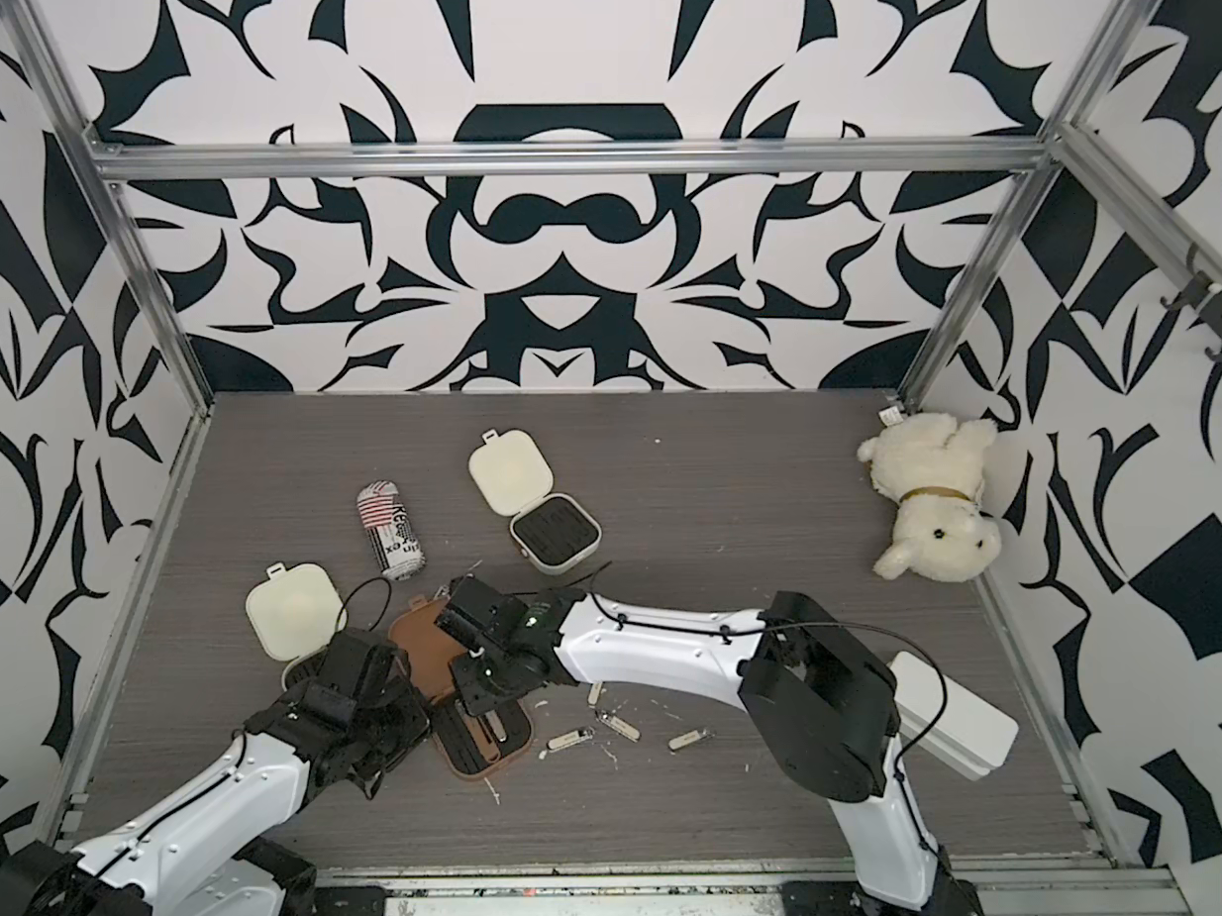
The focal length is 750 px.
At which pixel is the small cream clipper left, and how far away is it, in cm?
(572, 739), 87.7 cm
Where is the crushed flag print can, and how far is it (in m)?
(400, 550), 1.000 m
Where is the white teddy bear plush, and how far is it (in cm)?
(933, 465), 103.0 cm
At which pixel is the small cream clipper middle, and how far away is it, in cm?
(632, 731), 88.0 cm
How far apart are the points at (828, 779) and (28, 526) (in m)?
0.870
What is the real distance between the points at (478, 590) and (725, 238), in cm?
64.3
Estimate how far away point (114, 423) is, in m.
1.036
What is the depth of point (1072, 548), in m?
0.917
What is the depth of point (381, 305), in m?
1.140
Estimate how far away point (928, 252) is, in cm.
105.6
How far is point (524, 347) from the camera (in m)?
1.205
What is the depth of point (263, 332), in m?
1.178
